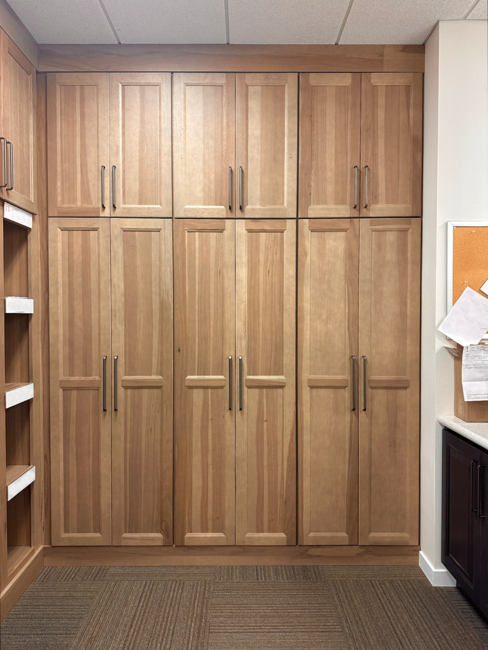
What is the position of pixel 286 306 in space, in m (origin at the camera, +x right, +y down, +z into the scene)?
(0.23, -0.10, 2.48)

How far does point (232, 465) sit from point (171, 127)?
6.24ft

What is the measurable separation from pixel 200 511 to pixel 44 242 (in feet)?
5.66

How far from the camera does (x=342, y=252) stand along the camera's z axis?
247 cm

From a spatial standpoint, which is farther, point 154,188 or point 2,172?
point 154,188

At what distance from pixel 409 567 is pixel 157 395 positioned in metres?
1.71

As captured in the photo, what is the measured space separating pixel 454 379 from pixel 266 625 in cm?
150

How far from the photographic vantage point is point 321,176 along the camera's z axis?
8.08 ft

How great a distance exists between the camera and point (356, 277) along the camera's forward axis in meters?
2.47

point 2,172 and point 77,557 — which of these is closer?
point 2,172

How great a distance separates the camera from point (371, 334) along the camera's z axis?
248cm

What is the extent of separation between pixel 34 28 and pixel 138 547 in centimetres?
281

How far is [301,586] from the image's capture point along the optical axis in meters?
2.30

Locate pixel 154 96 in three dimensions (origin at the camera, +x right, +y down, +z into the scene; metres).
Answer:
(-0.49, -1.25, 2.44)

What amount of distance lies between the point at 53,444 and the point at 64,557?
2.09 feet

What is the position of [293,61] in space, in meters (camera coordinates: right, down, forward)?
(0.27, -1.44, 2.43)

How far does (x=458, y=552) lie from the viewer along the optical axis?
7.04 feet

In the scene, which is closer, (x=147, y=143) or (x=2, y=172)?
(x=2, y=172)

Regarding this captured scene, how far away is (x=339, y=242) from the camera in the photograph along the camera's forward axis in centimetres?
247

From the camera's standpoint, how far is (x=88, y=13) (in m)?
2.16

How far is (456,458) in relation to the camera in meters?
2.16
